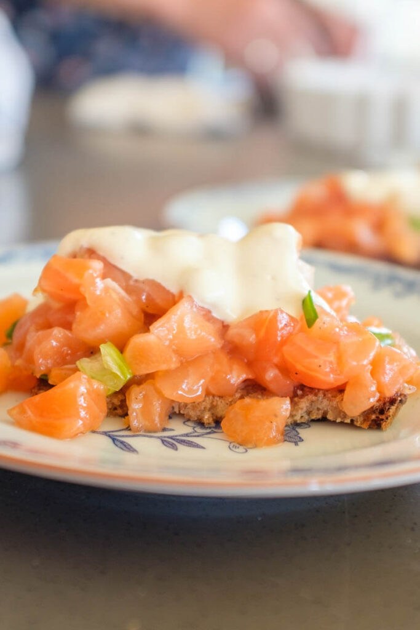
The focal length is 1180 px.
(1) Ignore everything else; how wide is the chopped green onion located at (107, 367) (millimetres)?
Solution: It measures about 11 mm.
